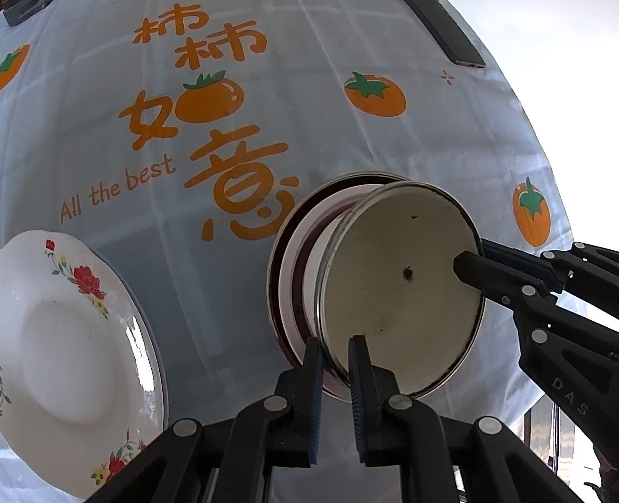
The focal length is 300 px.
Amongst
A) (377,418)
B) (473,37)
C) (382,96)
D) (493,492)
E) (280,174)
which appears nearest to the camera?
(493,492)

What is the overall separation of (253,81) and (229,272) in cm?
15.9

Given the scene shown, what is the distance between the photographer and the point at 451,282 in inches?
6.14

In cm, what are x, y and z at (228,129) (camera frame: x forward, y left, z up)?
(20.4, 6.2, 9.3)

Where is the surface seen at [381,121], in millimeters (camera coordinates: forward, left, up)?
(237, -61, 115)

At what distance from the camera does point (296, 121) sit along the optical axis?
218 mm

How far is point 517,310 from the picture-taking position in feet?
0.355

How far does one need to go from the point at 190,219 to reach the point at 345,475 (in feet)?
0.735

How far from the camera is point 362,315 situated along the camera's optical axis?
162 millimetres

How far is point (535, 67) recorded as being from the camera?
644 millimetres

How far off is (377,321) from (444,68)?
309 mm

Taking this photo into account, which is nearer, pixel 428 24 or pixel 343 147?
pixel 343 147

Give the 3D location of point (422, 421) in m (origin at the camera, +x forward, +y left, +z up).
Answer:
(0.064, -0.029, -0.045)

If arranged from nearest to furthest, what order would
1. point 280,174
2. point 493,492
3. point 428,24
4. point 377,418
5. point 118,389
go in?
1. point 493,492
2. point 377,418
3. point 118,389
4. point 280,174
5. point 428,24

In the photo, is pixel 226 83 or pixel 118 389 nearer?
pixel 118 389

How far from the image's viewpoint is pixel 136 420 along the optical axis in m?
0.130

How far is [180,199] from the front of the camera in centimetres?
18.9

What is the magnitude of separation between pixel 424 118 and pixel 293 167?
0.145m

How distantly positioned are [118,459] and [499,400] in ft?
1.087

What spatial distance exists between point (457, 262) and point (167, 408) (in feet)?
0.598

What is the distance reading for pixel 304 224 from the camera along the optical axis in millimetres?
146

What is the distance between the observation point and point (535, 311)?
3.81 inches

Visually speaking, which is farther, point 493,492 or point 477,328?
point 477,328
